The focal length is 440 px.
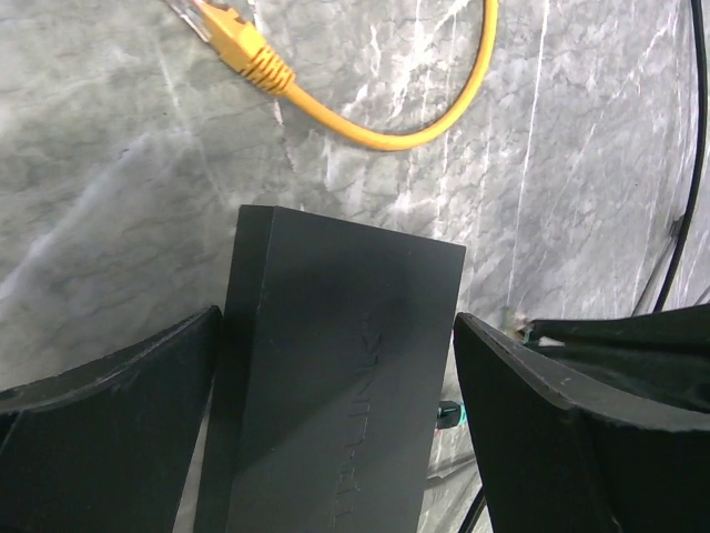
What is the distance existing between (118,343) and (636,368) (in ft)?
0.651

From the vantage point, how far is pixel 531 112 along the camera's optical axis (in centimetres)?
26.0

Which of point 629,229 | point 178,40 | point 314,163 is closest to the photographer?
point 178,40

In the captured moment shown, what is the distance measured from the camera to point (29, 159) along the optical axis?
116 millimetres

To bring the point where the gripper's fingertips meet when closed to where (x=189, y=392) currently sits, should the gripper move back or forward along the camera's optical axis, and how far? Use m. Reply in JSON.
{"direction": "back", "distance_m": 0.027}

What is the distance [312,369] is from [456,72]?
0.529ft

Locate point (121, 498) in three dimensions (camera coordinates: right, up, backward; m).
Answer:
(-0.047, -0.047, -0.088)

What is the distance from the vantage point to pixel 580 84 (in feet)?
0.960

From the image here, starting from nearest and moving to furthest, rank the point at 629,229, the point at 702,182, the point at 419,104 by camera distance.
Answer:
the point at 419,104, the point at 629,229, the point at 702,182

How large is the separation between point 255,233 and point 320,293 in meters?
0.029

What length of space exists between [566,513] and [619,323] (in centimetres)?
14.6

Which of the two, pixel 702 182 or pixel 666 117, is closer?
pixel 666 117

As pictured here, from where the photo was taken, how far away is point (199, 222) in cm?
14.6

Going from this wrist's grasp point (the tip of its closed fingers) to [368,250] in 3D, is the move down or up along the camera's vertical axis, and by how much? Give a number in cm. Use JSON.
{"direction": "up", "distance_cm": 2.4}

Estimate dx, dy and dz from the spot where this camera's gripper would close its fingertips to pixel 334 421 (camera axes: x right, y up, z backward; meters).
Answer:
(-0.001, -0.038, -0.008)

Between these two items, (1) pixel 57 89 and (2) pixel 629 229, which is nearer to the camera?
(1) pixel 57 89

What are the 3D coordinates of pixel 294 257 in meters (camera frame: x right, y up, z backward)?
(-0.018, 0.004, -0.137)

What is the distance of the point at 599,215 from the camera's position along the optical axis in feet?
1.105

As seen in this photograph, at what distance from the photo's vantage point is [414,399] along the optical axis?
0.185 metres

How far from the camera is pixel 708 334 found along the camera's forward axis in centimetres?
16.5

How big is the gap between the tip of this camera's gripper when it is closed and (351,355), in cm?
1.7

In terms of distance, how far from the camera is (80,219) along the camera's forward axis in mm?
125

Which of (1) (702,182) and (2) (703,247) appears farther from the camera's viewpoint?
(2) (703,247)

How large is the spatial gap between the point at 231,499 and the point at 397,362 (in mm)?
77

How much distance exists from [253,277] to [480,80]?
0.160 m

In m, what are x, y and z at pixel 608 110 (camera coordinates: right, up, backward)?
(0.192, 0.120, -0.324)

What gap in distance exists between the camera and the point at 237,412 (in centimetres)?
13.6
